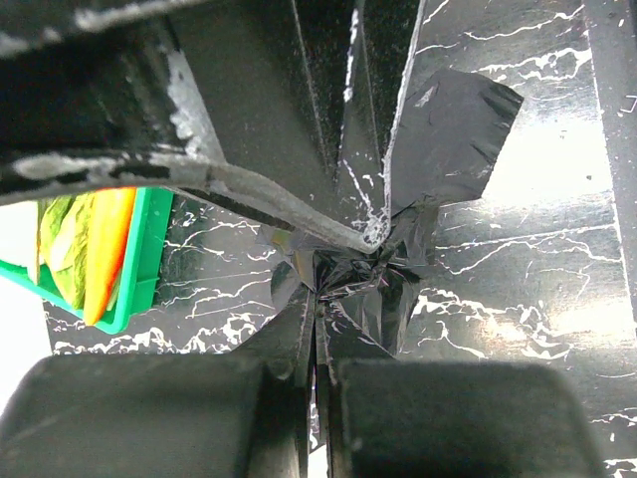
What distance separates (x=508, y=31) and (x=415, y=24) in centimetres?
30.8

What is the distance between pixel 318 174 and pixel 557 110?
1.044ft

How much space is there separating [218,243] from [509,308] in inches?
12.13

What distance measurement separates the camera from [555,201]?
32.5cm

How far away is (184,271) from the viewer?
1.528 feet

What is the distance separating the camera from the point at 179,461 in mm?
28

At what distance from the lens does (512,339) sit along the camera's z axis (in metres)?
0.345

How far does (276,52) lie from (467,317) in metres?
0.337

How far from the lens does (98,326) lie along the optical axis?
43.6 cm

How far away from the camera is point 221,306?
45.1 cm

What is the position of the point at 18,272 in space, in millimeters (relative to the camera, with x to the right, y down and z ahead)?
(-383, 38, 488)

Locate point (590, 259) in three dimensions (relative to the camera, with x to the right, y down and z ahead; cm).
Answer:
(22.5, 1.4, 31.9)

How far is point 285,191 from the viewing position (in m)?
0.077

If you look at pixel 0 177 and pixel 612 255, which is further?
pixel 612 255

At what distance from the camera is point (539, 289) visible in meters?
0.334

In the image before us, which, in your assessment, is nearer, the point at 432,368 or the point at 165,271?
the point at 432,368

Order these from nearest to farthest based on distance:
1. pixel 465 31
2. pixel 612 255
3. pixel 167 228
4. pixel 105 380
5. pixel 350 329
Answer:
pixel 105 380 < pixel 350 329 < pixel 612 255 < pixel 465 31 < pixel 167 228
